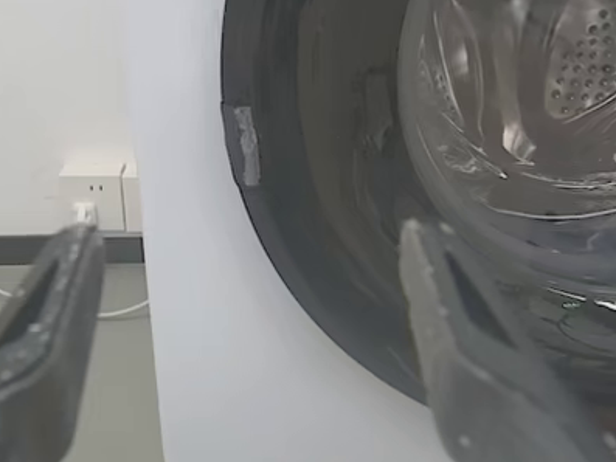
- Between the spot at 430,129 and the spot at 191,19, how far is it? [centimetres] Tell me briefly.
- The distance from the spot at 191,19 to the spot at 430,129 is 15.8 cm.
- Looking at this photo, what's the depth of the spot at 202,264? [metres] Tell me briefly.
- The spot at 202,264 has a depth from the camera of 0.493 m.
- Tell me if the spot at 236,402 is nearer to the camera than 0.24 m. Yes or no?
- no
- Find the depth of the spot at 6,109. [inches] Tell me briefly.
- The spot at 6,109 sits 42.8 in from the camera.
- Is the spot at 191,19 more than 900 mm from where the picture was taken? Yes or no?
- no
